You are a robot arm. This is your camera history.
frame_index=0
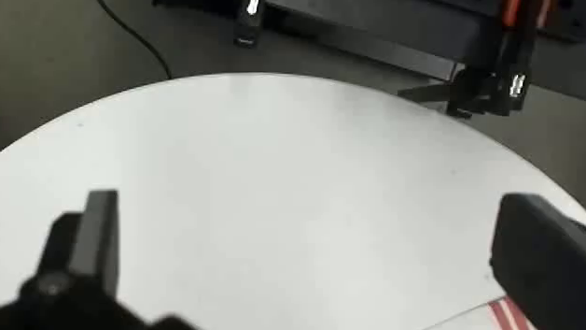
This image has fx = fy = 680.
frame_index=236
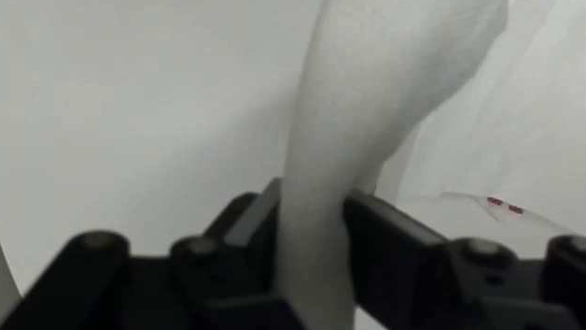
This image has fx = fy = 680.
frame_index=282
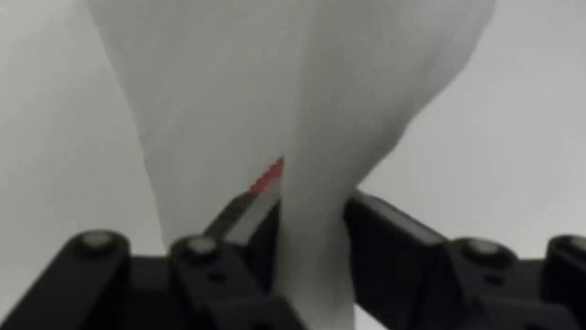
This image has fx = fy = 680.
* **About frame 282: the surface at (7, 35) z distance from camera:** 43.9 cm
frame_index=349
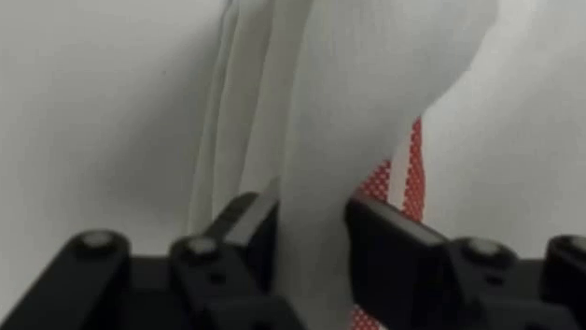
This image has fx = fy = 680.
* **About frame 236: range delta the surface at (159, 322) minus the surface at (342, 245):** -3.6 cm
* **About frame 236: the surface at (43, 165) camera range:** 62.6 cm
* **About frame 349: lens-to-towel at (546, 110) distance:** 28.4 cm
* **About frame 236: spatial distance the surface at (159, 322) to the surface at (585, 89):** 45.5 cm
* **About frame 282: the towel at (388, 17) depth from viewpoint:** 15.0 cm
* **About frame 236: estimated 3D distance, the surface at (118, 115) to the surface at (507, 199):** 32.4 cm
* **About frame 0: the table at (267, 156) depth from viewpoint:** 72.9 cm
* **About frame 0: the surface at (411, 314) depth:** 73.4 cm
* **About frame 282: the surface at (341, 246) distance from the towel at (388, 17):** 5.1 cm
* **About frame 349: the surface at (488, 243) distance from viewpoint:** 13.4 cm
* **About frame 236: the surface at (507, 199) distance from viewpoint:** 53.4 cm
